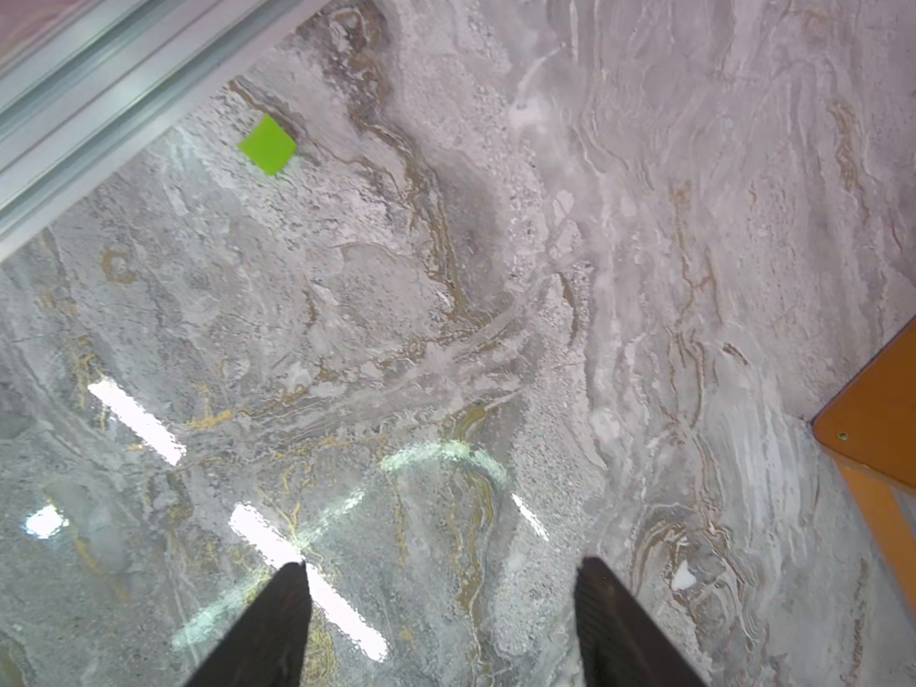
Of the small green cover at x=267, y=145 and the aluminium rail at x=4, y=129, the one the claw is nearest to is the small green cover.
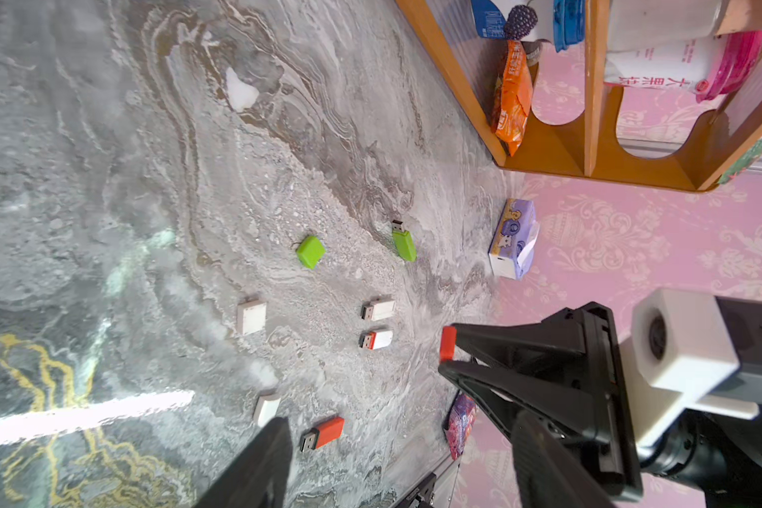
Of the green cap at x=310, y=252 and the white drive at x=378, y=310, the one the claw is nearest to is the green cap.
